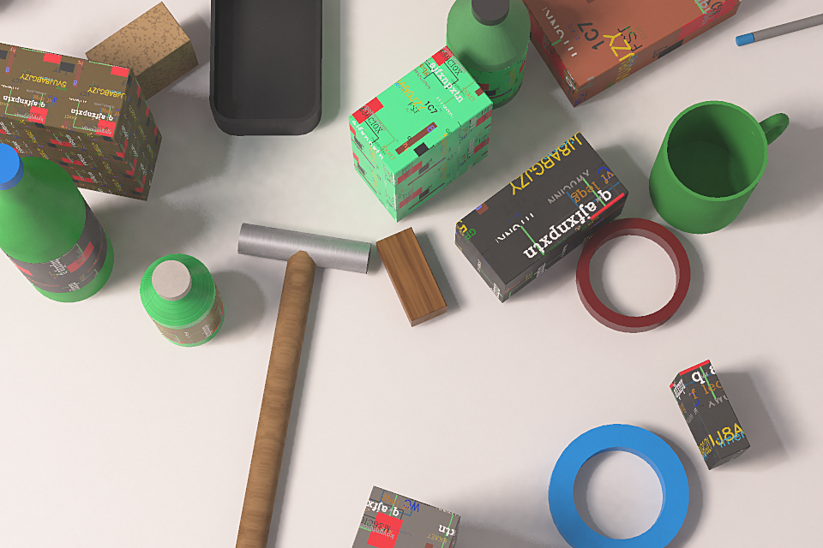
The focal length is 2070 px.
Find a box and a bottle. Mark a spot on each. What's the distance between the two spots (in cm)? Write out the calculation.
Box: at (540, 217), depth ~ 169.0 cm
Bottle: at (51, 229), depth ~ 155.9 cm
Difference across the image ~ 37.8 cm
Depth difference = 169.0 - 155.9 = 13.1 cm
Straight-line distance = sqrt(difference across the image**2 + depth difference**2) = sqrt(37.8**2 + 13.1**2) = 40.0 cm
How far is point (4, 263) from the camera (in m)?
1.760
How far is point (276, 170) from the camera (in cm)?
177.6
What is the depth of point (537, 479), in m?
1.717
